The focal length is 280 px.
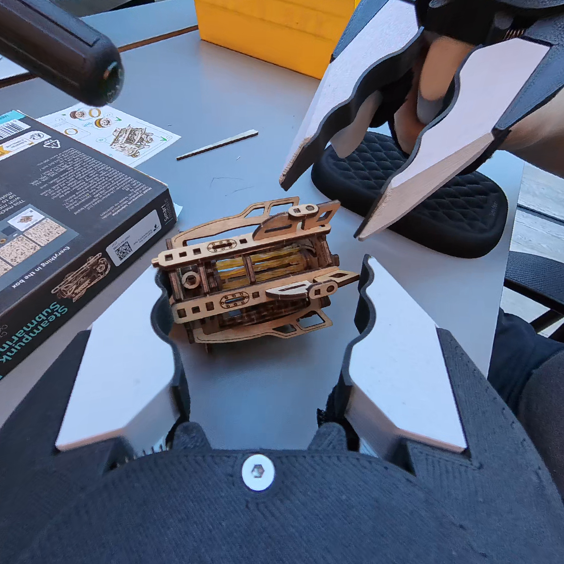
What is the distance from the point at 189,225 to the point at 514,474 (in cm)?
23.0

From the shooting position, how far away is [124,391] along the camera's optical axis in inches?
2.63

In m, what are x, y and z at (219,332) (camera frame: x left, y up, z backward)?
(0.032, -0.025, -0.140)

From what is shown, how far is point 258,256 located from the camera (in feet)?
0.471

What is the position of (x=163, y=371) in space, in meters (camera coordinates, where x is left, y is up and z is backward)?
(0.032, -0.024, -0.072)

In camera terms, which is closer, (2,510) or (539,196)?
(2,510)

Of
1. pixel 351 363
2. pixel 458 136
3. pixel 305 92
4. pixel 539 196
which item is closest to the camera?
pixel 351 363

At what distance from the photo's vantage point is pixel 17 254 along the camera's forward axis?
150 mm

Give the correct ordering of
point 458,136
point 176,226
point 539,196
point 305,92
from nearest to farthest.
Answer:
point 458,136, point 176,226, point 305,92, point 539,196

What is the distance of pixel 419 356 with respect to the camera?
8.0 centimetres

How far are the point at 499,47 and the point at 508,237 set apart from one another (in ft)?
0.657

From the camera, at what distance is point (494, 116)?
117mm

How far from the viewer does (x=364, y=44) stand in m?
0.137

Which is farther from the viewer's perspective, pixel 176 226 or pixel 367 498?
pixel 176 226

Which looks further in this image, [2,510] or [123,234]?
[123,234]

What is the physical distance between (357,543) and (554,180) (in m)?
2.570

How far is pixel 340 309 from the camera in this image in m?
0.204

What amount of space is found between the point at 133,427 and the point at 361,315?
0.080 meters

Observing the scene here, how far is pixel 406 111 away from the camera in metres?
0.187

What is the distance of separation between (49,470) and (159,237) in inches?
7.23

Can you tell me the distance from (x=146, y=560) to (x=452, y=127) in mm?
162

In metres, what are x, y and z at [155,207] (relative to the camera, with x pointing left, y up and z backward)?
(0.092, 0.054, -0.193)

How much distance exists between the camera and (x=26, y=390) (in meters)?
0.146
